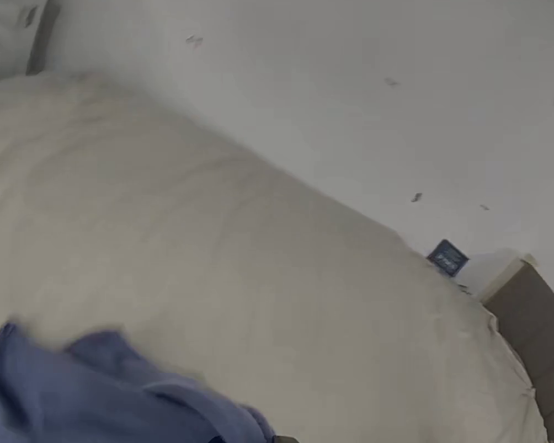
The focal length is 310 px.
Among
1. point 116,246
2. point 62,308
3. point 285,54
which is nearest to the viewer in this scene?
point 62,308

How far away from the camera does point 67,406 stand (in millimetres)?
170

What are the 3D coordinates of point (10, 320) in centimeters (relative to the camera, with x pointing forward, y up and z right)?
(22.6, -8.1, -26.8)

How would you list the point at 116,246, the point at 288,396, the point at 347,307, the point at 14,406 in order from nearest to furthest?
1. the point at 14,406
2. the point at 288,396
3. the point at 116,246
4. the point at 347,307

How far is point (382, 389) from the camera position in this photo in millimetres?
428

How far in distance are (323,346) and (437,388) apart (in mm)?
300

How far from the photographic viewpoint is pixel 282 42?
3.154ft

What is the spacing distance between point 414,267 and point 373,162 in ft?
1.30

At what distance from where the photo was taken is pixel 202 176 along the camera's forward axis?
683mm

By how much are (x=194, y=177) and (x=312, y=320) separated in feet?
1.28

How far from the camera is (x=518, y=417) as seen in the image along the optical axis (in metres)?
0.58

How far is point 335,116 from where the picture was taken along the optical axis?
41.44 inches

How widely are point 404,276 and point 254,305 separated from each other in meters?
0.60

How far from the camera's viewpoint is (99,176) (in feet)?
1.61

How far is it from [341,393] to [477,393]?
0.48 metres

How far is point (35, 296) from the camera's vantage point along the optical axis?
0.867ft

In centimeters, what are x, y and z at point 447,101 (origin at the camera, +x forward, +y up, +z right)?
(98.1, 45.5, 59.1)

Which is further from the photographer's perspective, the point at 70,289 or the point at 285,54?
the point at 285,54

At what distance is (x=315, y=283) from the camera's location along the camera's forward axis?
1.854 ft

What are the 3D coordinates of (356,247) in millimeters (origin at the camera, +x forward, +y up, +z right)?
(819, -65, 211)

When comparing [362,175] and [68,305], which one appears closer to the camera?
[68,305]

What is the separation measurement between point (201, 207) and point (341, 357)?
14.03 inches

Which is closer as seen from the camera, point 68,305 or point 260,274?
point 68,305
